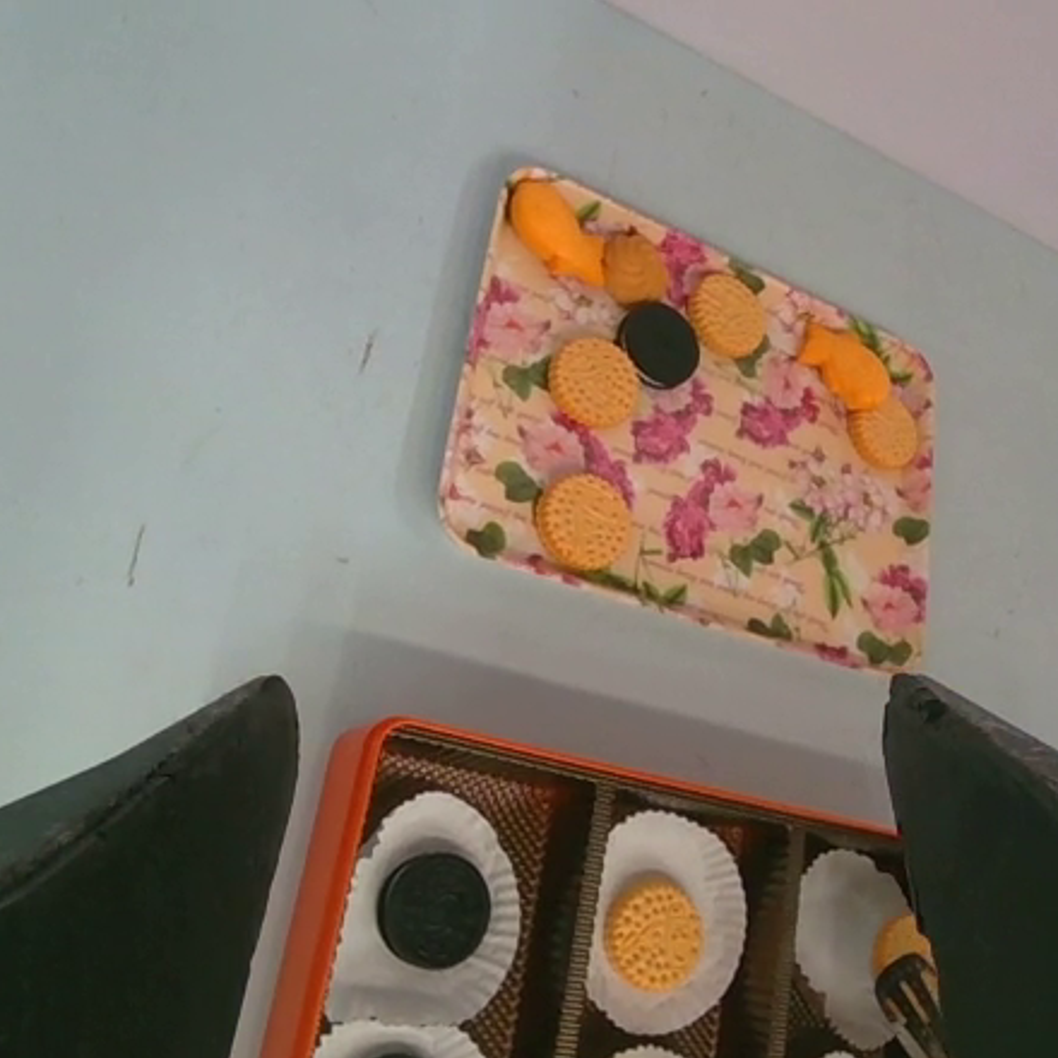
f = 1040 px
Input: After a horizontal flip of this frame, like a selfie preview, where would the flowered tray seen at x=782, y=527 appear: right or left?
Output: left
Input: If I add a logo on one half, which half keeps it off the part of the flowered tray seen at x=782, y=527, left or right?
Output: left
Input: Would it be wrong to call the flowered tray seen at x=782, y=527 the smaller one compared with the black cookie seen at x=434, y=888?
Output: yes
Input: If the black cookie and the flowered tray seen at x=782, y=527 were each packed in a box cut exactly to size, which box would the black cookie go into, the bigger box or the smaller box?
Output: the smaller box
